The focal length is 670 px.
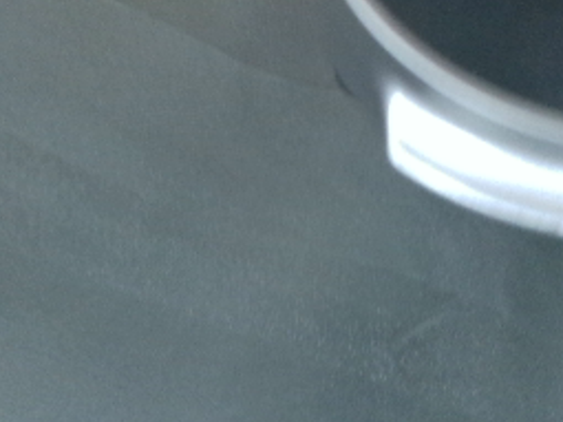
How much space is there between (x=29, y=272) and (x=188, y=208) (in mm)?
89

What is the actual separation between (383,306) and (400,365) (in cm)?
3.2

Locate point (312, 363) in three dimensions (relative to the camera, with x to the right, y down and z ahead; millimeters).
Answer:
(15, 72, 317)

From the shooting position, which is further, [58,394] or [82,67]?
[82,67]

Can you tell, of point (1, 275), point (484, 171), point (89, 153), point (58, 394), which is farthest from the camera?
point (89, 153)

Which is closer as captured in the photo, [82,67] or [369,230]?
[369,230]

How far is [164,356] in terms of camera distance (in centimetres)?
32.2

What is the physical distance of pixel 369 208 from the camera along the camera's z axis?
37.5 cm

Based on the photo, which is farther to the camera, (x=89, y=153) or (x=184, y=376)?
(x=89, y=153)

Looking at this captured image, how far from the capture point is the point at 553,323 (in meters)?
0.347

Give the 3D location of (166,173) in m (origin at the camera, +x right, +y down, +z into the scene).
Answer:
(-0.066, -0.022, 0.390)

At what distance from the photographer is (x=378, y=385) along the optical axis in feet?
1.019

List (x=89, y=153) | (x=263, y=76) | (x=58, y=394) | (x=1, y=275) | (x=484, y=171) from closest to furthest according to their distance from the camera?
(x=484, y=171), (x=58, y=394), (x=1, y=275), (x=89, y=153), (x=263, y=76)

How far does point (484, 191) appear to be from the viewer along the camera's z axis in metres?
0.124

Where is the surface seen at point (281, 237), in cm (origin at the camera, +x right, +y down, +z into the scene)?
(0.0, 1.4, 36.6)

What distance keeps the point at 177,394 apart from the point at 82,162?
148mm

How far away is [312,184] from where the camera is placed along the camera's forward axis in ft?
1.277

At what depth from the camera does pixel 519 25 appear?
24.1cm

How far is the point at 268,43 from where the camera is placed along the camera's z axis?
1.519 feet

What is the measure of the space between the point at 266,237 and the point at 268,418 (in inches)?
4.03

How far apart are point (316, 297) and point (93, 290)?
112 millimetres

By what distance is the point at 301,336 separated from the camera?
326mm
